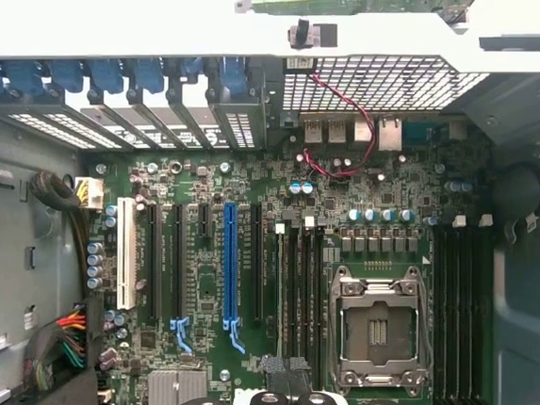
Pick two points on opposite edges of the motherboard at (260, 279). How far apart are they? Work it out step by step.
Actual size ≈ 31.8 cm
Endpoints: (90, 279), (490, 279)
Apparent size = 490 - 90 = 400 px
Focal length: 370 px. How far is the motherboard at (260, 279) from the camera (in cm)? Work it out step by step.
Depth = focal length × actual size / apparent size = 370 × 31.8 / 400 = 29.4 cm
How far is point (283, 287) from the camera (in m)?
0.295
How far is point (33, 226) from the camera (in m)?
0.244
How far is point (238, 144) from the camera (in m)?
0.278
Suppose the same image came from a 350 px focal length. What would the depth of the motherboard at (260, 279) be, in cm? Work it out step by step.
Depth = focal length × actual size / apparent size = 350 × 31.8 / 400 = 27.8 cm
